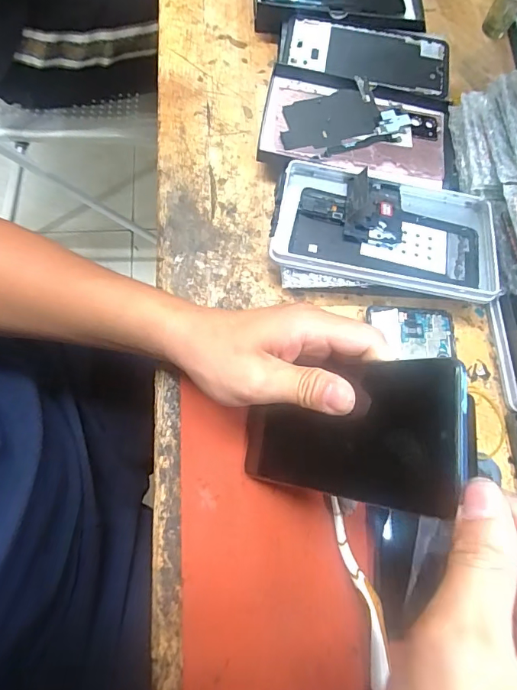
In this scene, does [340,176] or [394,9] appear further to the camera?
[394,9]

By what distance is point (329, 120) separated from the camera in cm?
36.8

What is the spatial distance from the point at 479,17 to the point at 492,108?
0.236m

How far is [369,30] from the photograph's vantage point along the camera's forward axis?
0.392 meters

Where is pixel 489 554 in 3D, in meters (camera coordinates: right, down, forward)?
(0.085, 0.075, 0.157)

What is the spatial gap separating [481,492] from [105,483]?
0.392 metres

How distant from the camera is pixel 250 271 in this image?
359 mm

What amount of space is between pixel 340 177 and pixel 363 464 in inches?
9.70

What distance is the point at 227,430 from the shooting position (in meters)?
0.321

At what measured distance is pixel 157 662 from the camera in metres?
0.290

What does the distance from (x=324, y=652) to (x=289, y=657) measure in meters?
0.023

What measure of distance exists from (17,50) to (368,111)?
496 millimetres

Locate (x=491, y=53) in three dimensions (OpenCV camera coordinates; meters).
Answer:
(0.266, -0.333, 0.433)

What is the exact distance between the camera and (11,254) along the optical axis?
0.311m

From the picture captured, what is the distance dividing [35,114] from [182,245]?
21.92 inches

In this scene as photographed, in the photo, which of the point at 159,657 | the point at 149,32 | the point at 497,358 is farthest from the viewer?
the point at 149,32

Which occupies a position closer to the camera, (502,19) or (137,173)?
(502,19)

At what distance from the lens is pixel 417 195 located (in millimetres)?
361

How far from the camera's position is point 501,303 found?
0.347m

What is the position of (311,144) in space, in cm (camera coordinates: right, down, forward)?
(4.9, -18.1, 36.4)

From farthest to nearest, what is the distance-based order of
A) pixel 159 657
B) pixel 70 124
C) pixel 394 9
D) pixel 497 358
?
pixel 70 124 → pixel 394 9 → pixel 497 358 → pixel 159 657

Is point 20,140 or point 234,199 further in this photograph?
point 20,140

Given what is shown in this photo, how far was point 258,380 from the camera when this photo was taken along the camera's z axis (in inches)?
9.75
